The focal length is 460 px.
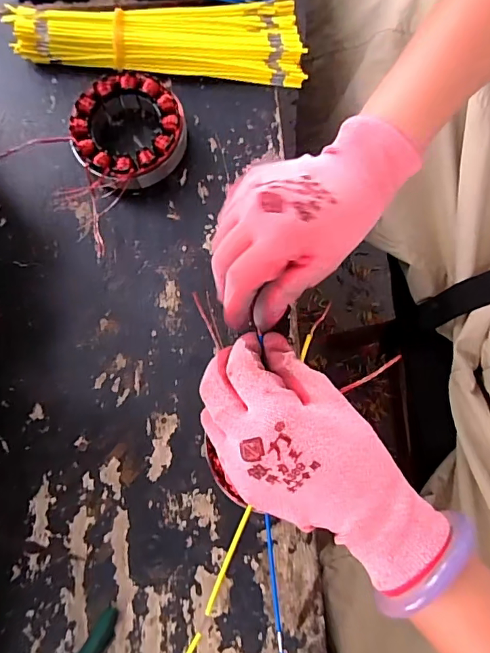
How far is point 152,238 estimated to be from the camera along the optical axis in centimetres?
36.3

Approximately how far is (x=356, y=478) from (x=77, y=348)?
222 mm

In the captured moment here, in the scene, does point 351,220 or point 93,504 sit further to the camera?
point 93,504

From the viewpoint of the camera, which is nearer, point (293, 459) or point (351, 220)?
point (293, 459)

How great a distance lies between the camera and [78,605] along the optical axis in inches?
12.01

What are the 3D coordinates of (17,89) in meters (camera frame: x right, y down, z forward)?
(-0.196, -0.204, 0.396)

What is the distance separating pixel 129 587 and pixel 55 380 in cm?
15.4

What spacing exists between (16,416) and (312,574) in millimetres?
236

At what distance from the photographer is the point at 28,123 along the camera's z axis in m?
0.390

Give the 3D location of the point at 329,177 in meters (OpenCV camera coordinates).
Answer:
(0.049, -0.087, 0.272)

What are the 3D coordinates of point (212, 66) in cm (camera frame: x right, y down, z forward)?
(-2.7, -21.6, 38.4)

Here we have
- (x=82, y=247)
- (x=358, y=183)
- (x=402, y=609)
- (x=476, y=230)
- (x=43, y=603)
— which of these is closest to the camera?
(x=402, y=609)

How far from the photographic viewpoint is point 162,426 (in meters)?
0.329

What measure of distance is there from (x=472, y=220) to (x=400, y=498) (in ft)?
1.033

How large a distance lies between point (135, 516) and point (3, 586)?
10.1cm

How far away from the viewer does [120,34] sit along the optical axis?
37.8 cm

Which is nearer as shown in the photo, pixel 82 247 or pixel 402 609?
pixel 402 609

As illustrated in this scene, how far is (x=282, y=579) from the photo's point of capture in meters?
0.300

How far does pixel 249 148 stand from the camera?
37.5 cm

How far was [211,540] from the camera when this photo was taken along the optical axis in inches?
12.18

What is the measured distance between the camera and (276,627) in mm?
294

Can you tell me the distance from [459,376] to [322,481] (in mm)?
250

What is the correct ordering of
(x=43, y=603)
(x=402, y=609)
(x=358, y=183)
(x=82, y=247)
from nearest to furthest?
(x=402, y=609) → (x=358, y=183) → (x=43, y=603) → (x=82, y=247)
